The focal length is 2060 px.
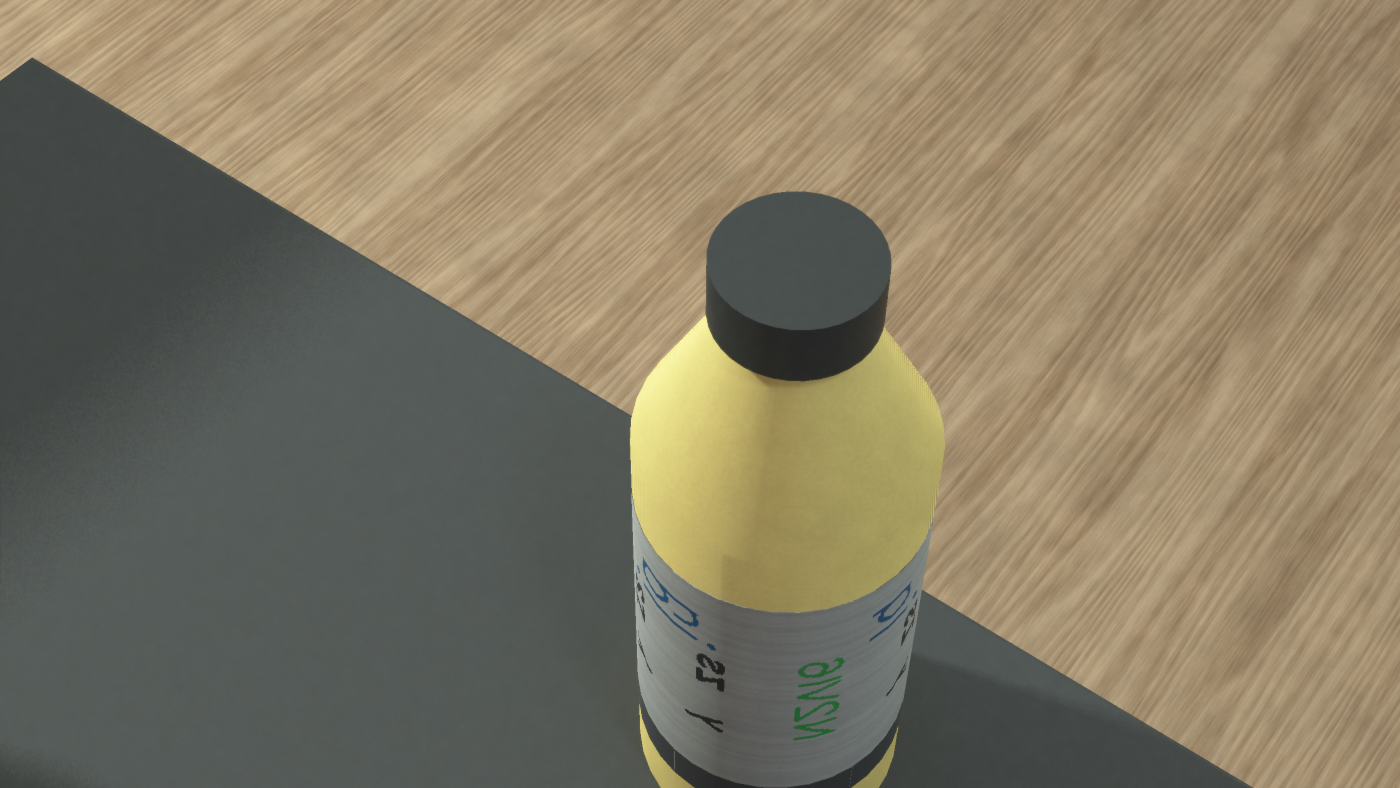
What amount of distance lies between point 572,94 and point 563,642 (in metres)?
1.475

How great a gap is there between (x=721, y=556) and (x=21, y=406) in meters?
0.230

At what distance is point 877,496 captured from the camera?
0.352 meters

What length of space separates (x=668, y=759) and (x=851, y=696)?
5.3 cm

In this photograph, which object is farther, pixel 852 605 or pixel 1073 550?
pixel 1073 550

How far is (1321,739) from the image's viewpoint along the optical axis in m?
1.497

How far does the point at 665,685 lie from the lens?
407 mm

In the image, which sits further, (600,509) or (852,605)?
(600,509)

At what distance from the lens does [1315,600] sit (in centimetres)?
157.0

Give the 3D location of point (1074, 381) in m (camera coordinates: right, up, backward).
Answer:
(0.309, 0.010, -1.699)

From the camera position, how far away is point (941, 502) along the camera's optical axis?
162.3 centimetres

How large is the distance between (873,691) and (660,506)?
0.227 feet

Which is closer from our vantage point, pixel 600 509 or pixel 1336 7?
pixel 600 509

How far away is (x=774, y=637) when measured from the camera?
37.2 cm

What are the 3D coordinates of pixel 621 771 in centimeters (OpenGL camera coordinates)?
(-1.7, -8.2, -44.8)

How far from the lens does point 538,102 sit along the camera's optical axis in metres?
1.895

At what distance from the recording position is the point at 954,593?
1.572 meters

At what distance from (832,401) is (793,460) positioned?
0.040 feet

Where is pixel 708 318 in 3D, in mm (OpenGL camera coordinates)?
(1, 12, -339)

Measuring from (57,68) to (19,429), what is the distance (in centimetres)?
151.3

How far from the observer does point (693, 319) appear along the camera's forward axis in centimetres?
173.7

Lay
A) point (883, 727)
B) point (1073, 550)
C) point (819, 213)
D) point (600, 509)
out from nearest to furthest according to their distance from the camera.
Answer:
1. point (819, 213)
2. point (883, 727)
3. point (600, 509)
4. point (1073, 550)

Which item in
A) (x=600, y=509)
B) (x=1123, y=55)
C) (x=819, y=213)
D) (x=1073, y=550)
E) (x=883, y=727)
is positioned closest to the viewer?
(x=819, y=213)
